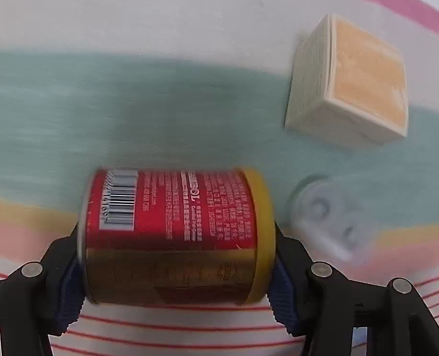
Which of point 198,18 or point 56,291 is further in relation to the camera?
point 198,18

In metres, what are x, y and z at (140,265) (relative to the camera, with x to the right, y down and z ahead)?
(-0.024, 0.028, 0.087)

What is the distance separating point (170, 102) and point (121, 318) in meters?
0.11

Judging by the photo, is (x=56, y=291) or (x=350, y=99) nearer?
(x=56, y=291)

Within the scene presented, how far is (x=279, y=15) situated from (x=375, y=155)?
0.325ft

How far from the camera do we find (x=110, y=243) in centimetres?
8.6

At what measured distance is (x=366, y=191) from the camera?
15.4cm

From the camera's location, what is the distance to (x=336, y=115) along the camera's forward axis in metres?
0.12

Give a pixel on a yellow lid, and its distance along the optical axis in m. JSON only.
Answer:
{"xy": [264, 237], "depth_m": 0.094}

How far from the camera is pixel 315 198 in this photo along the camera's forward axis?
14.7 cm

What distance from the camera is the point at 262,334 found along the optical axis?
0.14 m

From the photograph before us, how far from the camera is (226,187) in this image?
0.10 metres

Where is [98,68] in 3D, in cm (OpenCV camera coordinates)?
(-5.9, -5.4, 12.9)

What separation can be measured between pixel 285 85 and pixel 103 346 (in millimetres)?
164

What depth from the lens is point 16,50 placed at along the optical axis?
0.12 metres

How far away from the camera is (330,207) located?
0.15m

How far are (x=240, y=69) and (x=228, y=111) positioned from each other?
0.93 inches
